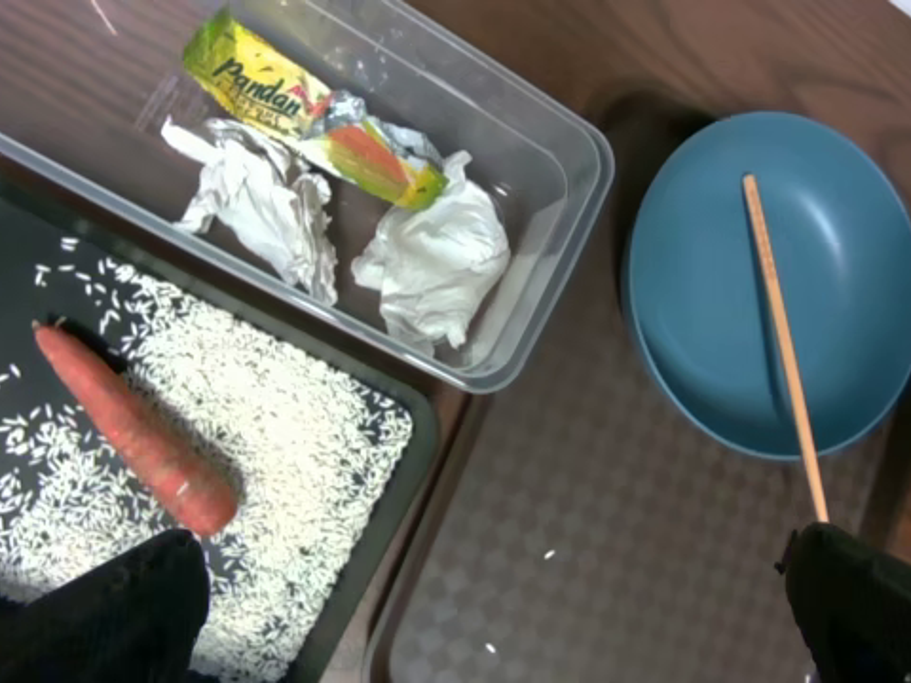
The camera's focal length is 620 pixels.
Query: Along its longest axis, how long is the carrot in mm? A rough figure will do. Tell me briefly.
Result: About 128 millimetres, I think.
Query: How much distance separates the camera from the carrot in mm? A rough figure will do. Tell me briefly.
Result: The carrot sits about 293 millimetres away.
